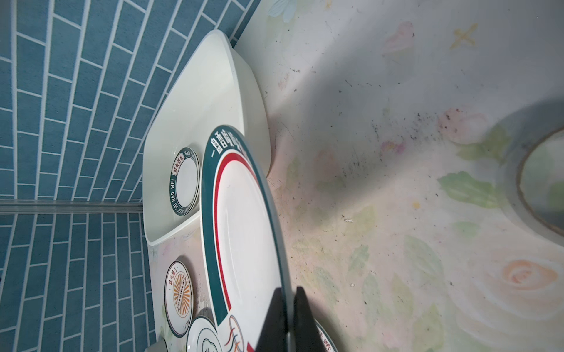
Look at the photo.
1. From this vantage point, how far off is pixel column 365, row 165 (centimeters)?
27 centimeters
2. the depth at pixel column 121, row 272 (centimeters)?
73 centimeters
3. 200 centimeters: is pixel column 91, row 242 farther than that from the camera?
No
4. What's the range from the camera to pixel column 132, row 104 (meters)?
0.55 meters
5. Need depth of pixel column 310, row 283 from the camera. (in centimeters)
30 centimeters
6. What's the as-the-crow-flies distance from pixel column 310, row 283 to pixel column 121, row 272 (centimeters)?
80 centimeters
